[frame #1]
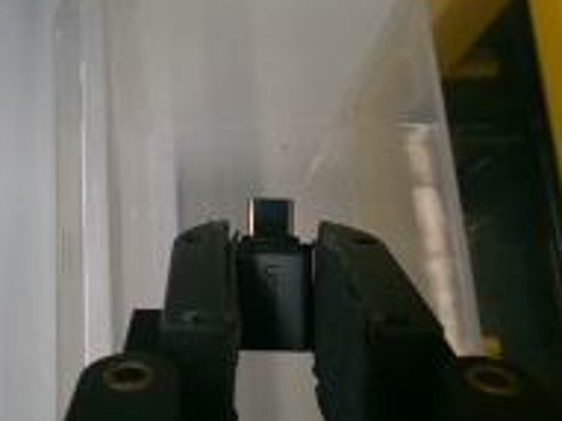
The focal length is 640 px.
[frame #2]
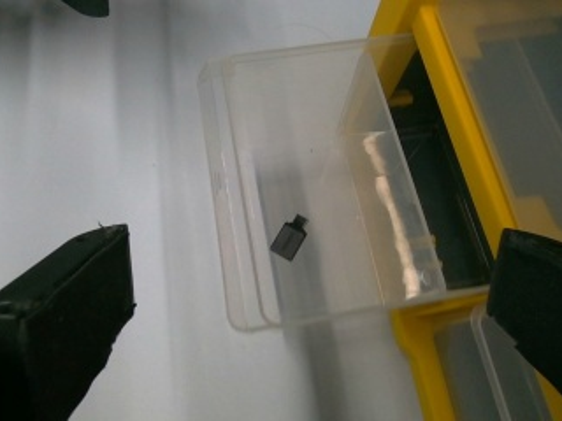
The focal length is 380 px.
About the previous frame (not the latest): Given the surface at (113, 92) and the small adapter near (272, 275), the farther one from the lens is the surface at (113, 92).
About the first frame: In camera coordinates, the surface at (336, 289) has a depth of 89mm.
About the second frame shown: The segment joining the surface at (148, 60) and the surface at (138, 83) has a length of 22mm.
